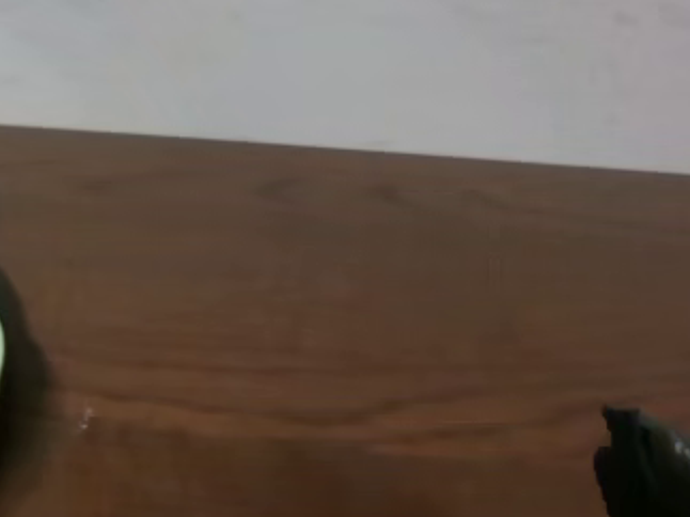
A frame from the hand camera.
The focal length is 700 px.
Check whether the distance from the camera to the spot at pixel (419,447) exceeds 0.2 m.
Answer: Yes
Check whether the distance from the camera to the spot at pixel (95,9) exceeds 0.4 m.
Answer: Yes
Check whether the distance from the camera to the spot at pixel (443,315) exceeds 0.2 m.
Answer: Yes
